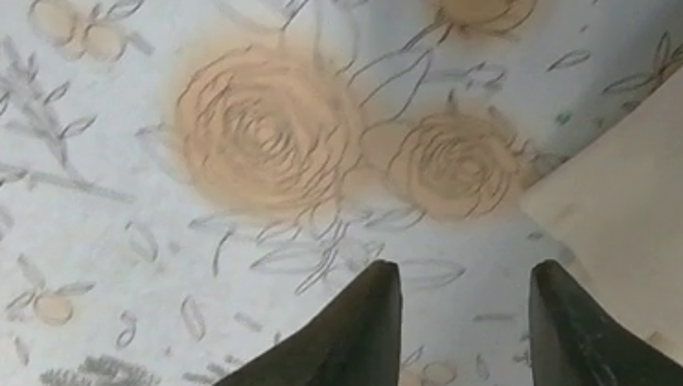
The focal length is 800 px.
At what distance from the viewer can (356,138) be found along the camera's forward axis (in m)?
0.175

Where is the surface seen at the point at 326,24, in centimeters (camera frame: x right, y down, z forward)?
(-0.2, -3.4, 16.2)

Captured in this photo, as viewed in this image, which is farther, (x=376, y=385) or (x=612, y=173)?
(x=612, y=173)

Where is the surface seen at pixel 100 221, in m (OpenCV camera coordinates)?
(-0.055, 0.007, 0.196)

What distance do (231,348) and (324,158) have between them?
6.3cm

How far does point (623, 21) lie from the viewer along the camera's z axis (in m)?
0.152

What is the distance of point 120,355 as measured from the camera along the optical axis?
0.217 metres

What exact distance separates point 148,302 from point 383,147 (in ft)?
0.244

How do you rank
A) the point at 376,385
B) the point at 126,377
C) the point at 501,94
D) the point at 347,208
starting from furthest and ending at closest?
the point at 126,377
the point at 347,208
the point at 501,94
the point at 376,385

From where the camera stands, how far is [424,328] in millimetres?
199

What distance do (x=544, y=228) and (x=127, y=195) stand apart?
0.095 meters

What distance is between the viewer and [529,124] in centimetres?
16.6

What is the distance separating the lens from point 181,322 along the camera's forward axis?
0.208 m

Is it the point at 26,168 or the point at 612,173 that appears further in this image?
the point at 26,168

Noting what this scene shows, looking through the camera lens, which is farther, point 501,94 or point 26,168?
point 26,168

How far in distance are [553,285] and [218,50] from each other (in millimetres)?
86

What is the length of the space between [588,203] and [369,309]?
3.02 inches

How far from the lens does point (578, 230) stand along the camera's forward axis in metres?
0.174

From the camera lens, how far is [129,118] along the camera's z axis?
0.180 m

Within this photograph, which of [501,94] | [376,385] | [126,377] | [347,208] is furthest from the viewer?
[126,377]

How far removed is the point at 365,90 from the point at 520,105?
0.033 m

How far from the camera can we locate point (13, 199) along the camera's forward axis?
0.196 meters

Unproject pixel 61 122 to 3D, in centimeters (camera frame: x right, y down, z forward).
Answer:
(-5.9, -1.5, 18.3)
